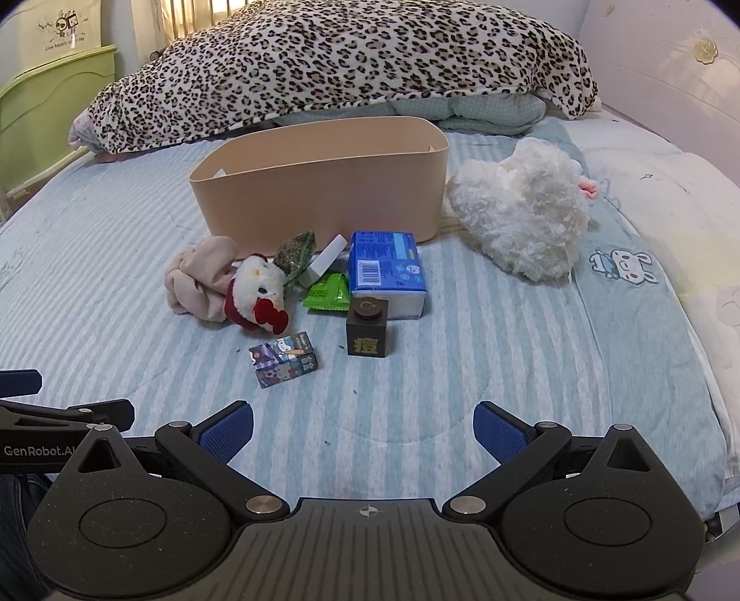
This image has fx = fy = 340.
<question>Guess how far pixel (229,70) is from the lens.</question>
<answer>about 63.5 centimeters</answer>
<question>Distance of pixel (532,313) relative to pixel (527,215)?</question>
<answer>about 10.1 centimeters</answer>
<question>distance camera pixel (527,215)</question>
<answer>about 31.6 centimeters</answer>
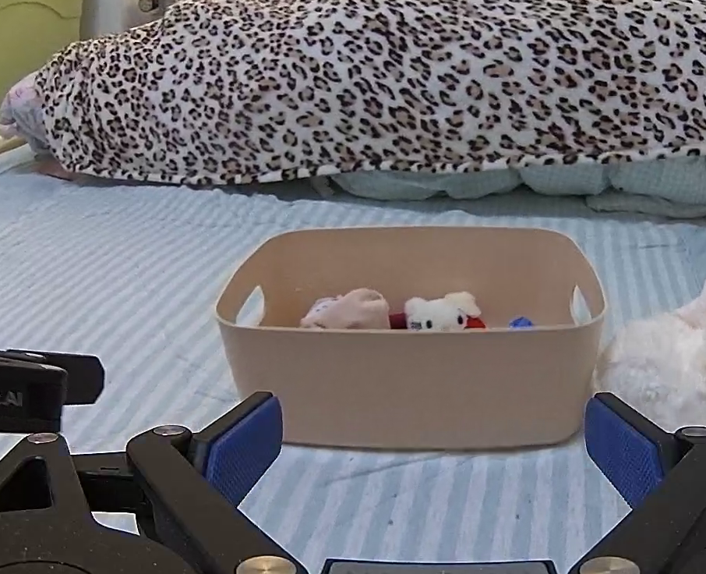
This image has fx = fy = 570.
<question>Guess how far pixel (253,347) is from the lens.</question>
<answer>about 41.7 centimeters</answer>
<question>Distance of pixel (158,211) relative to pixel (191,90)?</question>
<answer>about 22.3 centimeters</answer>
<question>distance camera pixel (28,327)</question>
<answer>about 61.8 centimeters</answer>
